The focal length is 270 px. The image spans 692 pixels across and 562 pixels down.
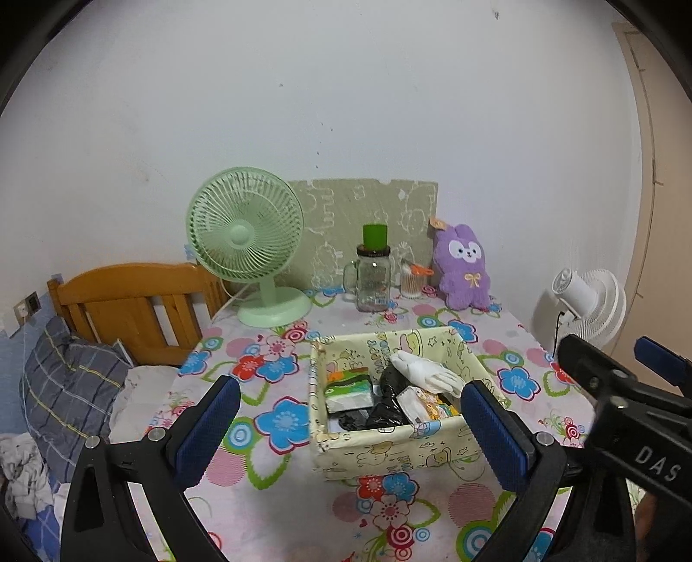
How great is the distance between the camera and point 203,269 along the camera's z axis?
0.61 metres

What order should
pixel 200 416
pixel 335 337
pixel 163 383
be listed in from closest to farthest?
pixel 200 416, pixel 335 337, pixel 163 383

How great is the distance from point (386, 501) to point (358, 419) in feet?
0.34

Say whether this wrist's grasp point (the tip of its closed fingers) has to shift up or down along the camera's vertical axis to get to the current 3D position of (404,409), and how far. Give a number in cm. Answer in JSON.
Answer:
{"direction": "down", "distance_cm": 7.6}

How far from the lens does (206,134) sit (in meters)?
0.49

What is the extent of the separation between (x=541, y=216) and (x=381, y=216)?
51.9 centimetres

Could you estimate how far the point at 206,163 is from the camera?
1.737 ft

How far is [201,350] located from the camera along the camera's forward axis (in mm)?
456

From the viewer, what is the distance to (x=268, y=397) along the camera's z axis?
0.36 m

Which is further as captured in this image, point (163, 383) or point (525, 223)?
point (525, 223)

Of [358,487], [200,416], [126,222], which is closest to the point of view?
[200,416]

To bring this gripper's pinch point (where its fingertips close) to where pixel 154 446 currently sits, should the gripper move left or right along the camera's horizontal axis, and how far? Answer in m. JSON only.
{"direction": "left", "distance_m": 0.060}

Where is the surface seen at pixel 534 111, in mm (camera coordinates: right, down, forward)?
(546, -562, 482)

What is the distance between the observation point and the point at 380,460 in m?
0.23

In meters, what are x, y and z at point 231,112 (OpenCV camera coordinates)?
(-0.286, -0.460, 0.477)

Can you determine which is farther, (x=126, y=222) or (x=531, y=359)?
(x=126, y=222)

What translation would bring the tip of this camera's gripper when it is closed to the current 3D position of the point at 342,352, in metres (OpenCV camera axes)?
(-0.009, 0.030, 0.211)

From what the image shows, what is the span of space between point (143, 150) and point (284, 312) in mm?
620

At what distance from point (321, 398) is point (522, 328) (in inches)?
18.86

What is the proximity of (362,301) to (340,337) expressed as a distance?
24.9 cm

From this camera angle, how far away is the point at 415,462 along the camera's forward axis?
0.787ft

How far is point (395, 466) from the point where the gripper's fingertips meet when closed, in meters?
0.18

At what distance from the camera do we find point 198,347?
46.5 centimetres

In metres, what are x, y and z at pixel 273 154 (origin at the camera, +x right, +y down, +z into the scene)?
(-0.179, -0.348, 0.543)

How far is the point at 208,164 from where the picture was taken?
53.2 cm

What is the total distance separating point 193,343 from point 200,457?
789 mm

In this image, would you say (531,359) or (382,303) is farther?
(382,303)
